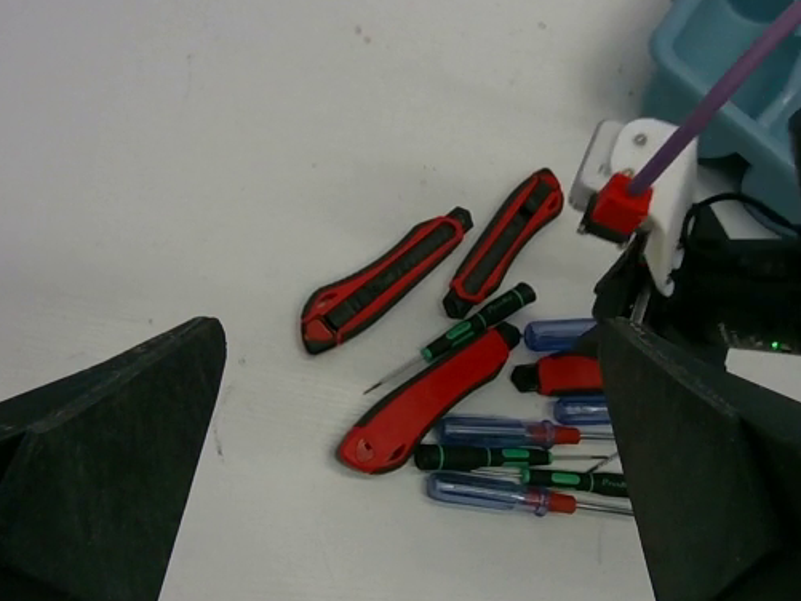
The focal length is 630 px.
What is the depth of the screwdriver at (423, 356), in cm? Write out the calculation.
True size ~ 14.4 cm
Edge pixels: (365, 393), (531, 289)
Apparent size = sqrt((531 - 365)**2 + (393 - 289)**2) = 196 px
Depth = focal length * true size / apparent size = 630 * 14.4 / 196 = 46.3 cm
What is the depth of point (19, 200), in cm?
38.6
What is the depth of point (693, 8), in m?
0.535
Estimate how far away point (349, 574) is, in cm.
37.1
